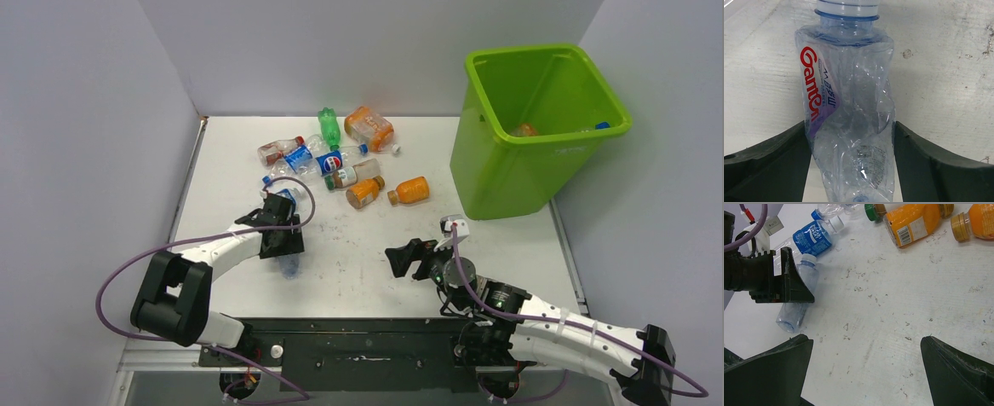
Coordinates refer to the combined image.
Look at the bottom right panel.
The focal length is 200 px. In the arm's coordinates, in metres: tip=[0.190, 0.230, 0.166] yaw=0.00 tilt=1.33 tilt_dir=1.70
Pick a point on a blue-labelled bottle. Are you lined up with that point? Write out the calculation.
Blue-labelled bottle: pixel (813, 237)
Going straight down, the gripper lands at: (922, 371)
Offset right in the picture ~ -0.201 m
Offset up in the picture ~ 0.300 m
Picture right, in the arm's axes = (cos(yaw), sin(yaw)) = (cos(0.00), sin(0.00)) = (1.000, 0.000)
Picture up, in the arm's axes = (-sin(yaw), cos(yaw)) = (0.000, 1.000)
Move = offset right * picture right + offset up * picture up = -0.201 * (1.000, 0.000) + 0.300 * (0.000, 1.000) = (-0.201, 0.300) m
New position = tip + move = (0.190, 0.230) + (-0.201, 0.300) = (-0.011, 0.530) m
Distance to move = sqrt((-0.201)**2 + 0.300**2) = 0.361 m
Lined up (within 0.02 m)? 0.361 >= 0.02, so no
